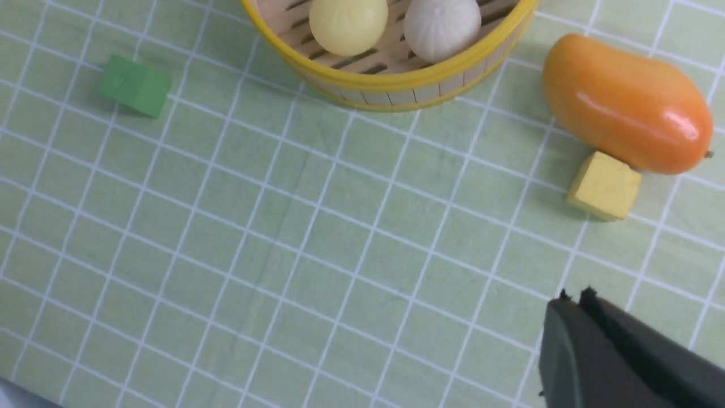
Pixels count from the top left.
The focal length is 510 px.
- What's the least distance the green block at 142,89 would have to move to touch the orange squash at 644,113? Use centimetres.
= 30
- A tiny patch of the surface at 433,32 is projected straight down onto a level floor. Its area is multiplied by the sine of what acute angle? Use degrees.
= 63
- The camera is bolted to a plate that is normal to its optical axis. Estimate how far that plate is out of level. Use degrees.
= 12
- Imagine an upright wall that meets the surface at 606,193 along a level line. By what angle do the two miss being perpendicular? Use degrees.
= 1
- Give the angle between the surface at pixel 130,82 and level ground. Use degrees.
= 1
